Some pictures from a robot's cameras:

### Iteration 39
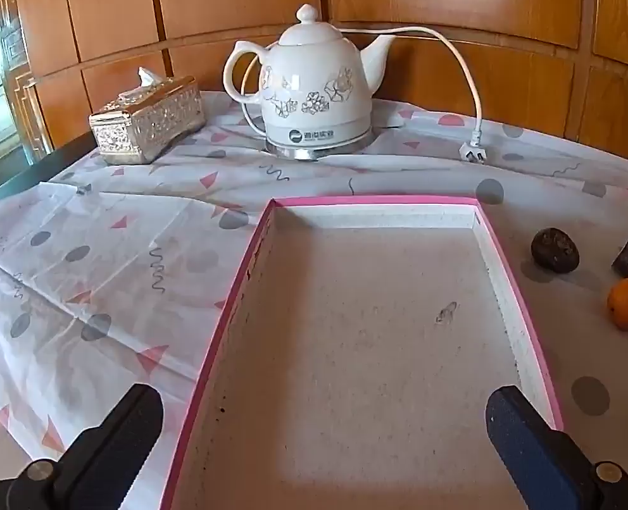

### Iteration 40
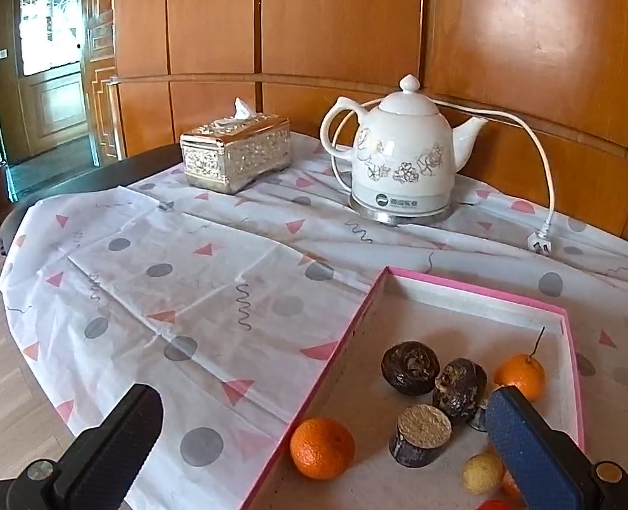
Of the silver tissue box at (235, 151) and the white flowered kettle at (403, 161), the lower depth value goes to the white flowered kettle.
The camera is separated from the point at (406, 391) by 25.8 centimeters.
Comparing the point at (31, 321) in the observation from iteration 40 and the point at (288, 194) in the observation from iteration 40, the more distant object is the point at (288, 194) in the observation from iteration 40.
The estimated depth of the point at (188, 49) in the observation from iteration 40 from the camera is 87.0 centimeters.
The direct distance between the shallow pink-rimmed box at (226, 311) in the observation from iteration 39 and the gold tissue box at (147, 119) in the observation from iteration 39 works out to 42.3 centimeters.
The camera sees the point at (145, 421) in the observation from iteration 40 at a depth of 9.0 centimeters.
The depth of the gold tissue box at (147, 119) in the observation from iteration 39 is 52.2 centimeters.
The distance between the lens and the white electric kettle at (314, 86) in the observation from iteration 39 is 42.7 centimeters.
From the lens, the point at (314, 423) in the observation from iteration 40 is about 20.8 centimeters away.
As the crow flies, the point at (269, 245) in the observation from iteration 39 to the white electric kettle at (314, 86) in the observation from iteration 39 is 21.8 centimeters.
